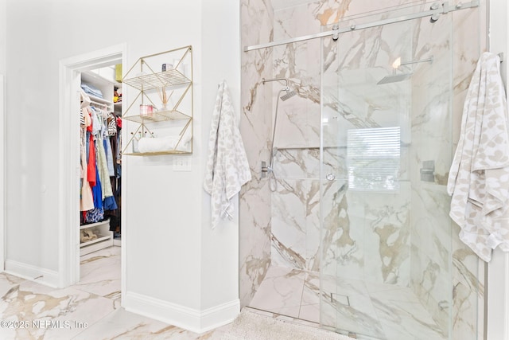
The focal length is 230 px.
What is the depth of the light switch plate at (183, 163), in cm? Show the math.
Endpoints: (172, 163), (191, 163)
Actual size ≈ 13.5 cm
Size in pixels = 191 - 172 = 19 px
Distance from the camera = focal length * actual size / size in pixels = 230 * 13.5 / 19 = 163.4 cm
